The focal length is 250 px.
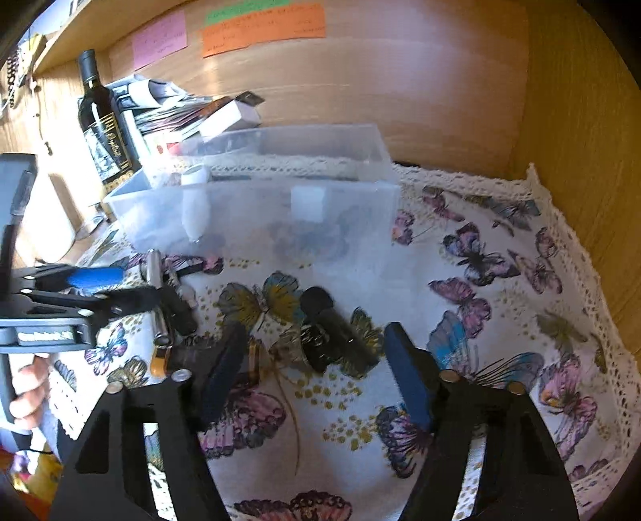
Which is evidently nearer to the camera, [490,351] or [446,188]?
[490,351]

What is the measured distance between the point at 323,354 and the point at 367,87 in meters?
0.35

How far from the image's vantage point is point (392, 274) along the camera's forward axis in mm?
182

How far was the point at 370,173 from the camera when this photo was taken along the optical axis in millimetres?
269

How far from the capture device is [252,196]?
0.498 ft

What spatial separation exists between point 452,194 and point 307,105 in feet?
0.80

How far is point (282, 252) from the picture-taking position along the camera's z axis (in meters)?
0.19

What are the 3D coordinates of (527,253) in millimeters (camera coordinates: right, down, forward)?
(221, -13, 187)

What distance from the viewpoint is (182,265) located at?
0.20 meters

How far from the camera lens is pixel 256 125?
338mm

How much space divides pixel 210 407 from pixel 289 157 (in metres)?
0.31

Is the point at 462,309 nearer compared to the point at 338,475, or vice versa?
the point at 338,475

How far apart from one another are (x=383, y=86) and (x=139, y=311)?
15.11 inches

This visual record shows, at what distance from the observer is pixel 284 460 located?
3.80 inches

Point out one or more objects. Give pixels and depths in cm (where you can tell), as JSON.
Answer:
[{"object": "dark wine bottle", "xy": [102, 120]}, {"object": "small white roll", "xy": [195, 207], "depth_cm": 16.3}, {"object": "clear plastic bin", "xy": [260, 217]}, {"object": "butterfly cloth", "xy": [480, 280], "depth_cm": 17.1}]

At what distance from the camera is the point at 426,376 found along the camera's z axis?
0.236 ft

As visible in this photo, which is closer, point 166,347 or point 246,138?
point 166,347

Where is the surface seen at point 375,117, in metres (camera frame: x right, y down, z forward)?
(0.089, -0.220, 0.313)
